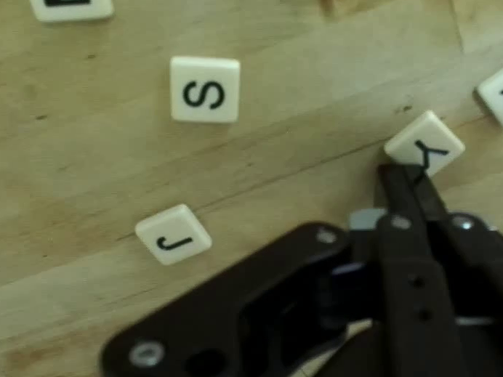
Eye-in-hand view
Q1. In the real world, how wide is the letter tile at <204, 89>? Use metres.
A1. Maybe 0.019m.

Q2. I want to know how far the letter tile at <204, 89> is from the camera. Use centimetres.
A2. It's 14.9cm away.

